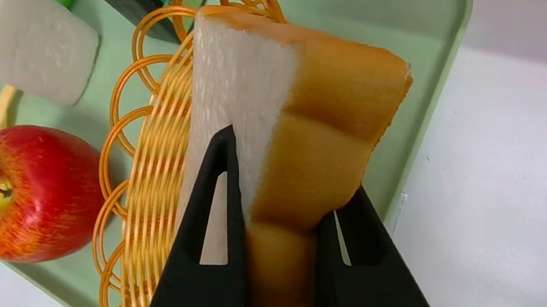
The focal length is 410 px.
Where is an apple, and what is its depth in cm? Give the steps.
Position in the image: (31, 200)
Edge pixels: (31, 125), (31, 262)
Span in pixels = 262 - 125 = 137 px
True span: about 7.3 cm
Distance = focal length * true span / span in pixels = 410 * 7.3 / 137 = 21.8 cm
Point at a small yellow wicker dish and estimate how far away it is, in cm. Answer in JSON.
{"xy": [159, 156], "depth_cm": 20.9}
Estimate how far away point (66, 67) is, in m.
0.272
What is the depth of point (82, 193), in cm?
22.0
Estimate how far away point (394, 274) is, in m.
0.084
